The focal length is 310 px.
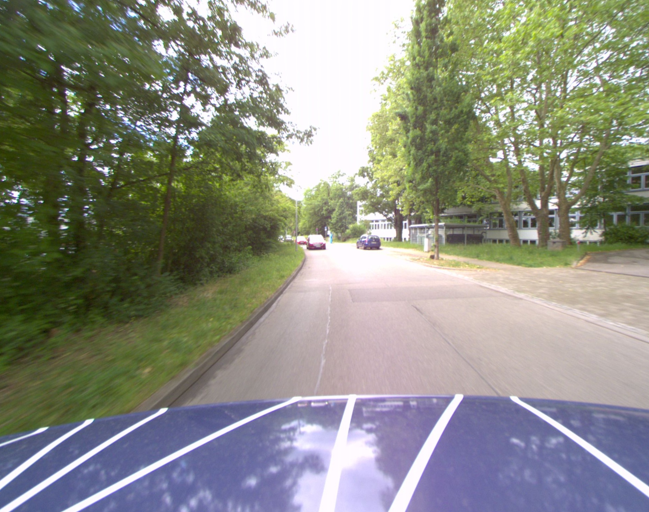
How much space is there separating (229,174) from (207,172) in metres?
1.65

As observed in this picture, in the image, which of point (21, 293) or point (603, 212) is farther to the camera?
point (603, 212)

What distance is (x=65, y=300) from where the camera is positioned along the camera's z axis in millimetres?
5207

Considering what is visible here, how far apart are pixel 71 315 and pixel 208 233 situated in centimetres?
486

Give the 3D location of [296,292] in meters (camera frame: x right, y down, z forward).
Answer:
(-0.76, 1.05, 9.43)

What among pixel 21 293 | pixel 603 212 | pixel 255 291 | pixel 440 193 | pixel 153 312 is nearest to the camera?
pixel 21 293

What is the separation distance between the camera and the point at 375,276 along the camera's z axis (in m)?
12.0

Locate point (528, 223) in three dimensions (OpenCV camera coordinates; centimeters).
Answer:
(3270, -519, 4701)

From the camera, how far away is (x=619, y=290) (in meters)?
7.61

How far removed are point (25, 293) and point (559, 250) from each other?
2191 cm

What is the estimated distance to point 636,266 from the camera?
471 inches

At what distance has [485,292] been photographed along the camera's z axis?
818cm

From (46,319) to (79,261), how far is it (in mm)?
1551

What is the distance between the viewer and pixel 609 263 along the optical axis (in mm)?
13240

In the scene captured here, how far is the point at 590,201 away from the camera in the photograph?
2883cm

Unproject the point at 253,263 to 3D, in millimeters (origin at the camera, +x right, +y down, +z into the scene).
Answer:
(-3552, 330, 16750)

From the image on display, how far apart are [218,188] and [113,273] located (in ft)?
17.6

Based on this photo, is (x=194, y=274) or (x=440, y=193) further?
(x=440, y=193)

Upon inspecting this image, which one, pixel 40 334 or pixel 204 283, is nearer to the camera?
pixel 40 334

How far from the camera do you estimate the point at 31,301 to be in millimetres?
4816

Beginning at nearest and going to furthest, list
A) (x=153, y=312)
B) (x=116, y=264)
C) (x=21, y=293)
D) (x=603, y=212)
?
(x=21, y=293), (x=116, y=264), (x=153, y=312), (x=603, y=212)

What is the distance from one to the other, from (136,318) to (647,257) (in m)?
23.4

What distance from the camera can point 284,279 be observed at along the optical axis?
11052mm
